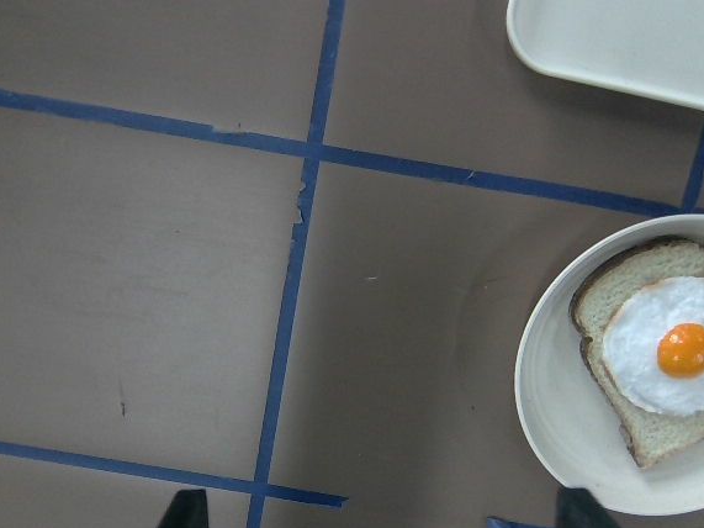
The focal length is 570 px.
By how much, and which way, is the bread off to the side of the gripper?
A) 20 centimetres to the right
B) 20 centimetres to the left
A
Would the gripper have to move left or right to meet the plate located at column 566, row 413?
A) left
B) right
B
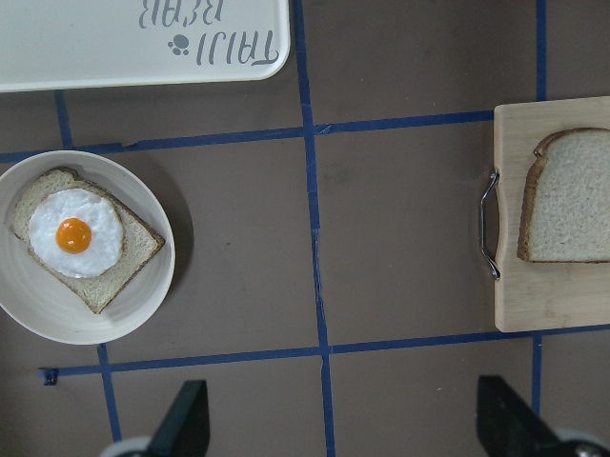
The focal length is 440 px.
By how much, and which way, is the plate located at column 36, row 300 off to the side of the gripper?
A) 30 centimetres to the right
B) 30 centimetres to the left
B
Would the gripper have to move left or right to meet the bread located at column 143, row 242?
A) left
B) right
A
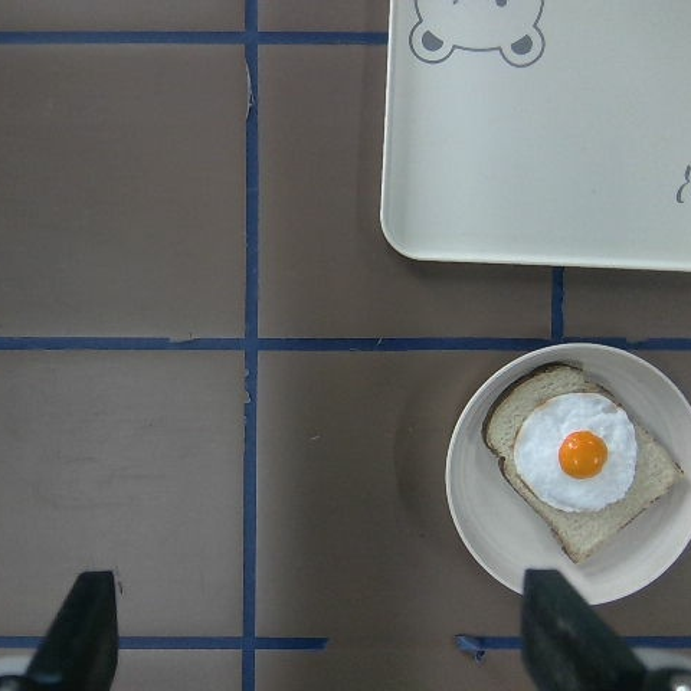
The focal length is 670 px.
By how much, and which way, is the plate located at column 506, row 536 off to the side of the gripper?
A) 18 centimetres to the right
B) 18 centimetres to the left
A
Would the gripper have to move left or right to meet the bread?
A) right
B) left
A
